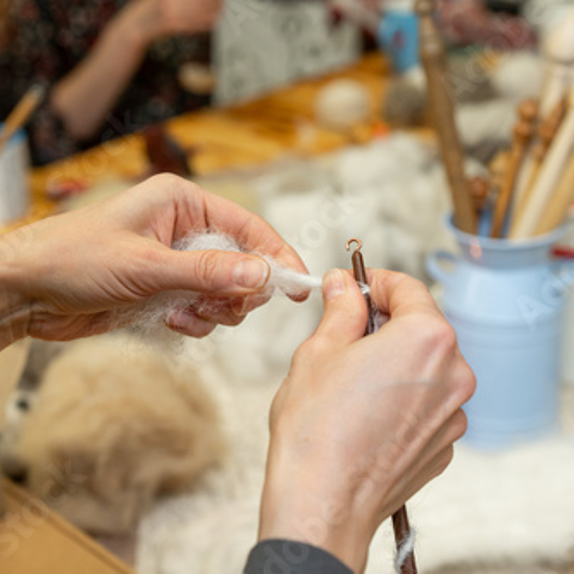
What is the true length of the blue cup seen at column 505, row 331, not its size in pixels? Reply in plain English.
around 5.1 in
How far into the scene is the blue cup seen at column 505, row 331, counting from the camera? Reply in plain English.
Roughly 32.0 in.
